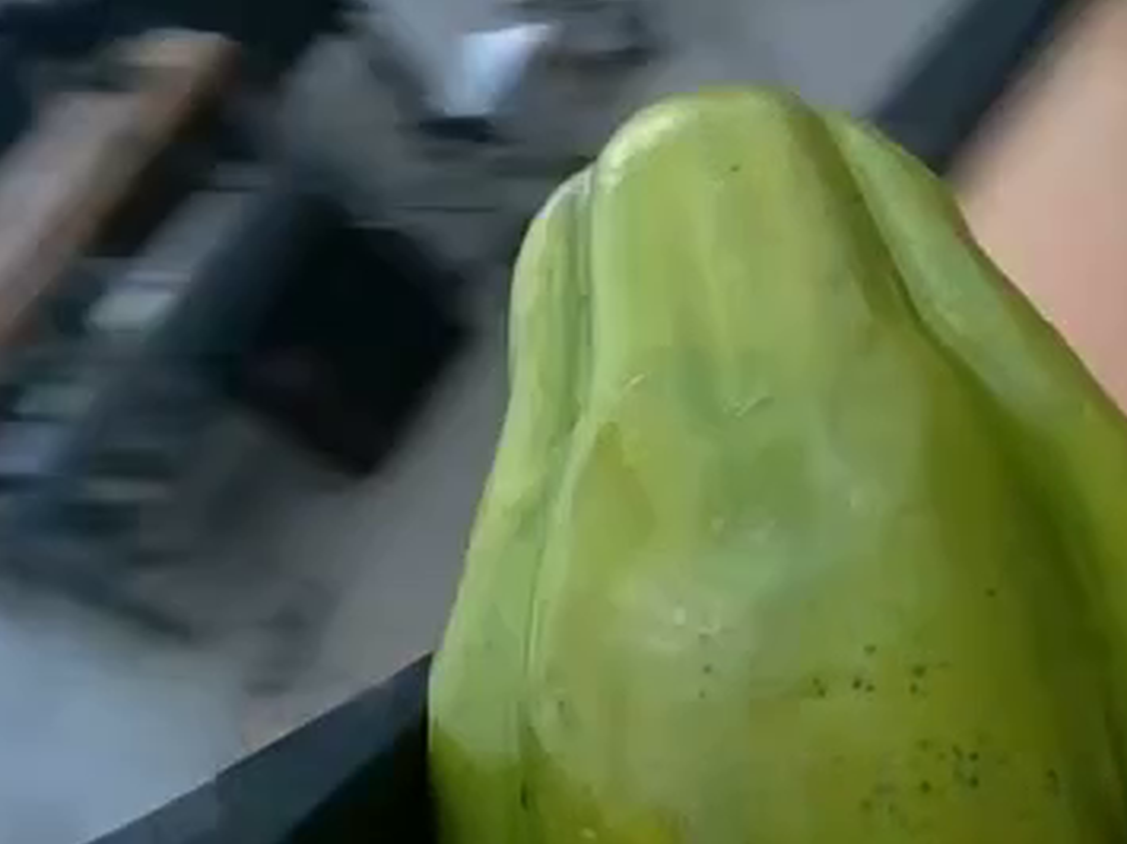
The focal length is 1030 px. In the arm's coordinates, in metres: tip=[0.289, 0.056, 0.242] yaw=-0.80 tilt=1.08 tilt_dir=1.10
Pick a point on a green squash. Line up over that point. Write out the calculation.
Green squash: pixel (842, 626)
Going straight down, the gripper lands at: (801, 701)
Error right in the image: about 0.021 m
Error up in the image: about -0.016 m (as if seen from straight overhead; perspective puts the point's pixel above the landing spot)
Image right, in the arm's axes = (cos(yaw), sin(yaw)) = (cos(-0.80), sin(-0.80)) = (0.697, -0.717)
Image up, in the arm's axes = (-sin(yaw), cos(yaw)) = (0.717, 0.697)
Move = error right * image right + error up * image up = 0.021 * (0.697, -0.717) + (-0.016) * (0.717, 0.697) = (0.003, -0.026) m
New position = tip + move = (0.289, 0.056) + (0.003, -0.026) = (0.292, 0.030) m
Distance to move = sqrt(0.003^2 + (-0.026)^2) = 0.026 m
Lined up already (within 0.02 m)? 0.026 >= 0.02, so no
